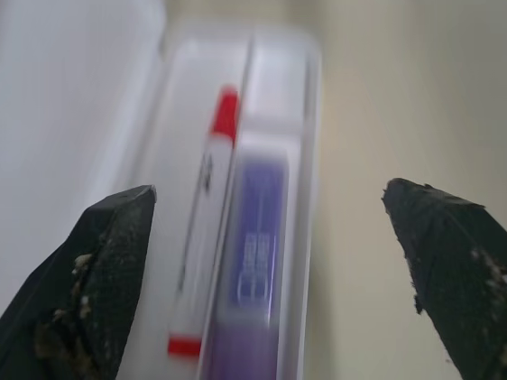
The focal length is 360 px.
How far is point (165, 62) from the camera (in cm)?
20.5
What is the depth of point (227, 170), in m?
0.177
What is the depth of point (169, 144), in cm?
18.3
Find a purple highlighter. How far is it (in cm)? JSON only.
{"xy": [245, 325], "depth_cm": 14.2}
